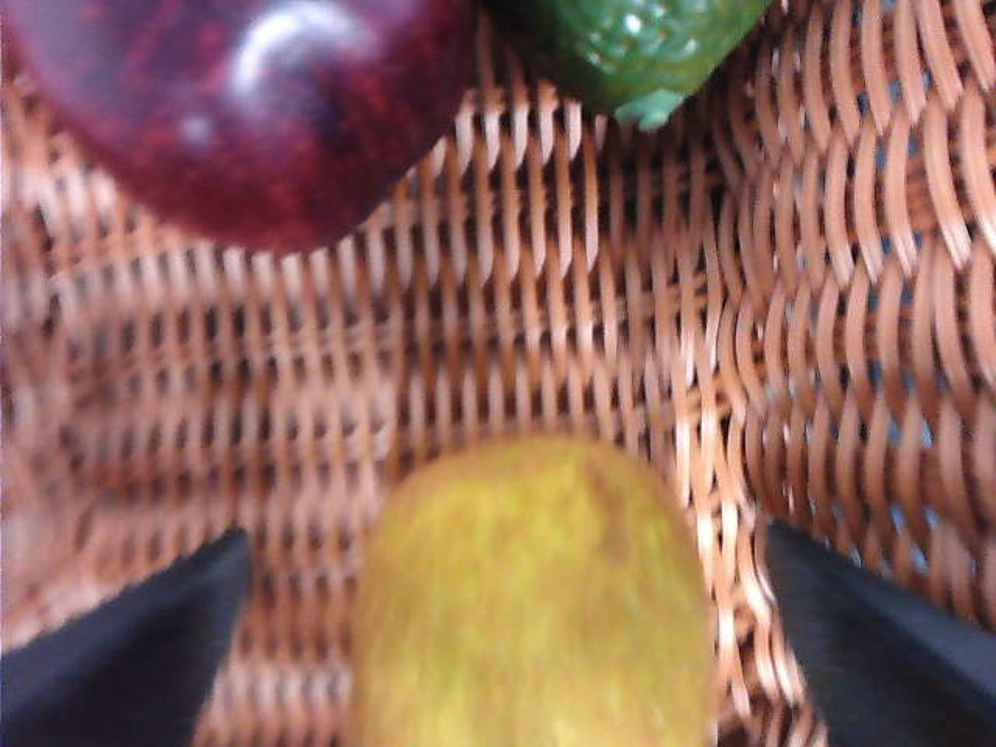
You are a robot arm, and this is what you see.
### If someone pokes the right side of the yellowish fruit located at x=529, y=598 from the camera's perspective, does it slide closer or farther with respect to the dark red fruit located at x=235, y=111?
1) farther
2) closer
2)

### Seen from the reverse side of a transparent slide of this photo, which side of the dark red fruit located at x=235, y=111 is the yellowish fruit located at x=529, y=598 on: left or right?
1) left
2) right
1)

